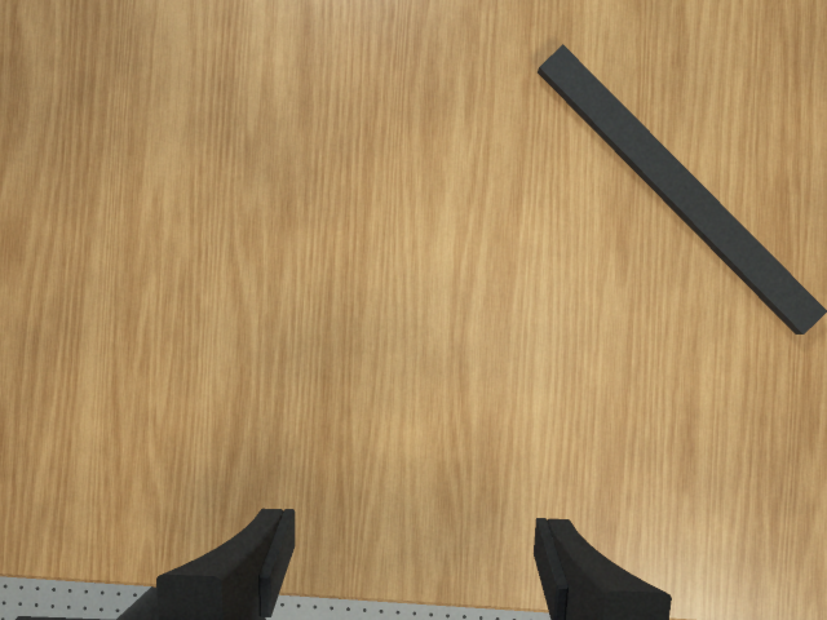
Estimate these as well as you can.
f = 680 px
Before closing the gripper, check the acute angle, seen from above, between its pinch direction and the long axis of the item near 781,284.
44 deg
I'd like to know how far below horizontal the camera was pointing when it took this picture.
88 deg
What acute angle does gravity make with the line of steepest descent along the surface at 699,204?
90 deg
